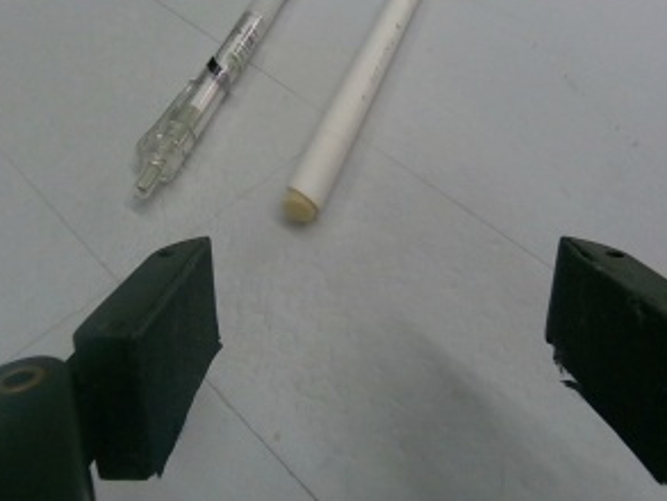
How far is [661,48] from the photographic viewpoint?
0.214 meters

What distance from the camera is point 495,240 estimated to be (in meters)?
0.155

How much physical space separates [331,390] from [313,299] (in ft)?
0.087

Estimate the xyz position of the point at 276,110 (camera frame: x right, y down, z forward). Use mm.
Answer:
(-21, -52, 184)

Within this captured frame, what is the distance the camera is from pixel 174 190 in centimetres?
16.2

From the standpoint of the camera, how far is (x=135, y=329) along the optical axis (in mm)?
67

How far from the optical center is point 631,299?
75 millimetres

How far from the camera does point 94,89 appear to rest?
187 millimetres

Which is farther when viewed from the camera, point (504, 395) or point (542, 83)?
point (542, 83)

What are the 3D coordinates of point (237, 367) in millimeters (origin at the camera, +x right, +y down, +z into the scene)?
(-25, 31, 130)

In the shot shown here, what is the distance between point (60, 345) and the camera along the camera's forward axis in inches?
5.18

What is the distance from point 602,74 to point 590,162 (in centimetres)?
5.5

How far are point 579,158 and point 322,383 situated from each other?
12.3 centimetres

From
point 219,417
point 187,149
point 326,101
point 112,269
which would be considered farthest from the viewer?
point 326,101

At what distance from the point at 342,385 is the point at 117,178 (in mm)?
100

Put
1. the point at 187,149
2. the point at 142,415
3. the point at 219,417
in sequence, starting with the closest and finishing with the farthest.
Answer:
the point at 142,415
the point at 219,417
the point at 187,149

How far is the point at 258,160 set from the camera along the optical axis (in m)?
0.170

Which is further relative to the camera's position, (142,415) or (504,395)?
(504,395)

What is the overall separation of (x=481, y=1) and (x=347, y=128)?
4.60 inches

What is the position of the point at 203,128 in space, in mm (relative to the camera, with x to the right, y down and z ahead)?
(-46, -43, 174)

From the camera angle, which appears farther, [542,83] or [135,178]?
[542,83]

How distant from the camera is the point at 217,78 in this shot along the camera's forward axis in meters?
0.180

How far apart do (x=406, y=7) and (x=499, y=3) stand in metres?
0.053
